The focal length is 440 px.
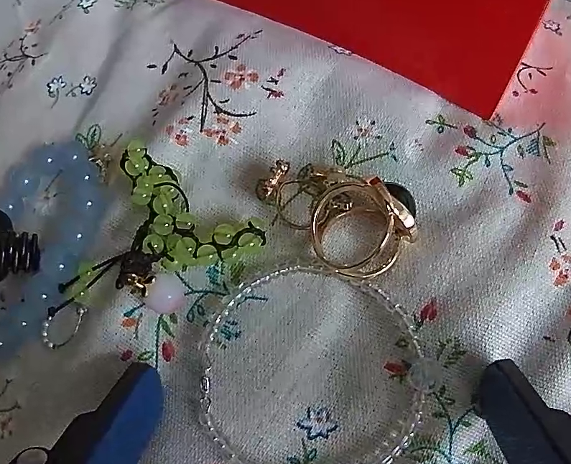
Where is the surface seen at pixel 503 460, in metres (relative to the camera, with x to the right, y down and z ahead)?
(0.054, 0.057, 0.090)

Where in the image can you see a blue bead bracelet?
[63, 173]

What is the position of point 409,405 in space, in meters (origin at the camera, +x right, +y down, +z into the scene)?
(0.031, 0.044, 0.103)

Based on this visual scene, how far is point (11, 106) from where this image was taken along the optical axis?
155mm

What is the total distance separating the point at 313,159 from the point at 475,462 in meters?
0.097

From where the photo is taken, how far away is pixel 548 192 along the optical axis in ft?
0.392

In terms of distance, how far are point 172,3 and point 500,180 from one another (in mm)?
150

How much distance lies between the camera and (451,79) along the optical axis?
0.433 ft

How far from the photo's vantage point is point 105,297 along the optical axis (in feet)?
0.395

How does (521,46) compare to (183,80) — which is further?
(183,80)

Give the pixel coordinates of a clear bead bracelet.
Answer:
(250,309)

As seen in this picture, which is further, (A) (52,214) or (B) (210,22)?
(B) (210,22)

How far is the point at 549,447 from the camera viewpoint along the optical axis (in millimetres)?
67

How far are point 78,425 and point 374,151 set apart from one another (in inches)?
4.34

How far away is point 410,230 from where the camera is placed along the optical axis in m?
0.113

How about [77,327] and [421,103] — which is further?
[421,103]

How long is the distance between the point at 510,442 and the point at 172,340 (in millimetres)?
90

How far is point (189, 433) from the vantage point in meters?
0.105

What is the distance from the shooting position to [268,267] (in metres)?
0.124
